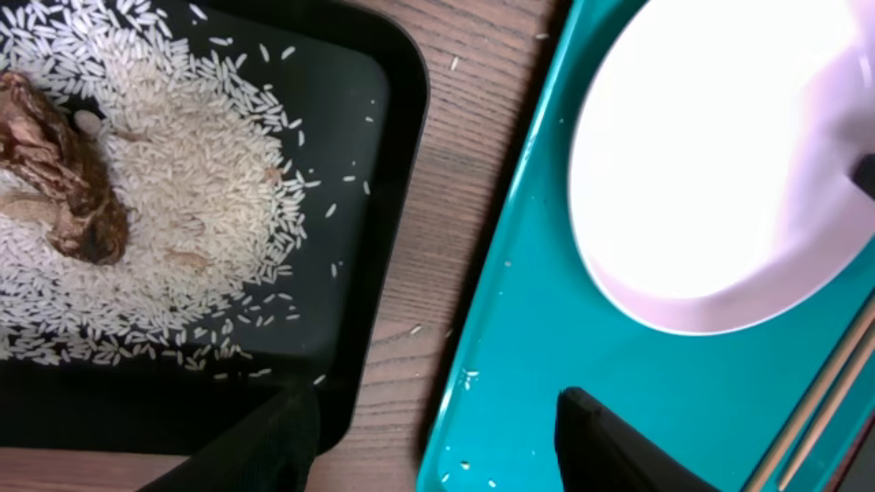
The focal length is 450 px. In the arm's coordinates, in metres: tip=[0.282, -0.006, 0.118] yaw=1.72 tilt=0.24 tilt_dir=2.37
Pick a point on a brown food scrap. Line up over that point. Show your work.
Brown food scrap: at (47, 156)
Going straight down, the gripper lands at: (392, 259)
Offset right in the picture ≈ -0.120 m
Offset up in the picture ≈ 0.043 m
Picture right, in the arm's axes = (cos(yaw), sin(yaw)) = (cos(1.72), sin(1.72)) = (-0.149, 0.989)
Picture up, in the arm's axes = (-sin(yaw), cos(yaw)) = (-0.989, -0.149)
Move = offset right · picture right + offset up · picture up = -0.120 · (-0.149, 0.989) + 0.043 · (-0.989, -0.149) = (-0.025, -0.125) m
Goal = tip + move = (0.282, -0.006) + (-0.025, -0.125) = (0.257, -0.131) m
Distance to move = √((-0.025)² + (-0.125)²) = 0.127 m
Lined up to begin with (within 0.02 m)? 0.127 ≥ 0.02, so no
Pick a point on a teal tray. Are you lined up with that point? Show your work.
Teal tray: at (706, 391)
Going straight down, the gripper lands at: (392, 259)
Offset right in the picture ≈ 0.203 m
Offset up in the picture ≈ -0.113 m
Picture right, in the arm's axes = (cos(yaw), sin(yaw)) = (cos(1.72), sin(1.72)) = (-0.149, 0.989)
Picture up, in the arm's axes = (-sin(yaw), cos(yaw)) = (-0.989, -0.149)
Move = offset right · picture right + offset up · picture up = 0.203 · (-0.149, 0.989) + (-0.113) · (-0.989, -0.149) = (0.082, 0.218) m
Goal = tip + move = (0.282, -0.006) + (0.082, 0.218) = (0.364, 0.212) m
Distance to move = √(0.082² + 0.218²) = 0.233 m
Lined up (within 0.02 m)? 0.233 ≥ 0.02, so no
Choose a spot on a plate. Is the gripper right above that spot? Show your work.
Plate: at (725, 213)
Going straight down, the gripper lands at: (392, 259)
Offset right in the picture ≈ 0.182 m
Offset up in the picture ≈ 0.007 m
Picture right, in the arm's axes = (cos(yaw), sin(yaw)) = (cos(1.72), sin(1.72)) = (-0.149, 0.989)
Picture up, in the arm's axes = (-sin(yaw), cos(yaw)) = (-0.989, -0.149)
Move = offset right · picture right + offset up · picture up = 0.182 · (-0.149, 0.989) + 0.007 · (-0.989, -0.149) = (-0.034, 0.179) m
Goal = tip + move = (0.282, -0.006) + (-0.034, 0.179) = (0.248, 0.173) m
Distance to move = √((-0.034)² + 0.179²) = 0.182 m
Lined up (within 0.02 m)? 0.182 ≥ 0.02, so no
